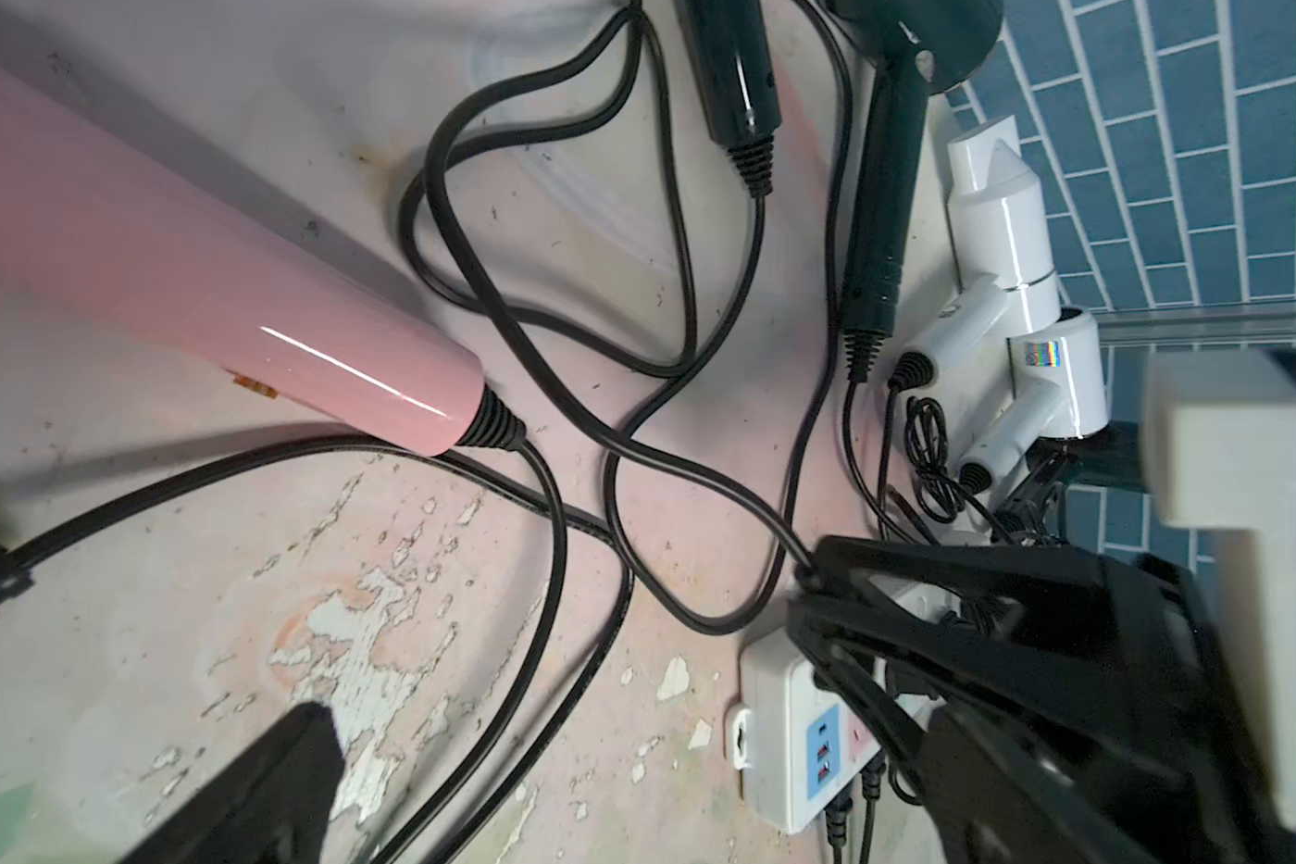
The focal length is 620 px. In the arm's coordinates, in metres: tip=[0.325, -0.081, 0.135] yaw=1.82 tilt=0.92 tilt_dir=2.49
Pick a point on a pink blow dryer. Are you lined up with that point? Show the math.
Pink blow dryer: at (151, 259)
Where the gripper would land if lowered straight down: (335, 557)
Error right in the image ≈ -0.049 m
Error up in the image ≈ 0.069 m
Image right, in the arm's axes = (cos(yaw), sin(yaw)) = (cos(1.82), sin(1.82)) = (-0.247, 0.969)
Image up, in the arm's axes = (-sin(yaw), cos(yaw)) = (-0.969, -0.247)
Move = error right * image right + error up * image up = -0.049 * (-0.247, 0.969) + 0.069 * (-0.969, -0.247) = (-0.055, -0.065) m
New position = tip + move = (0.325, -0.081) + (-0.055, -0.065) = (0.270, -0.146) m
Distance to move = sqrt((-0.055)^2 + (-0.065)^2) = 0.085 m
Lined up (within 0.02 m)? 0.085 >= 0.02, so no
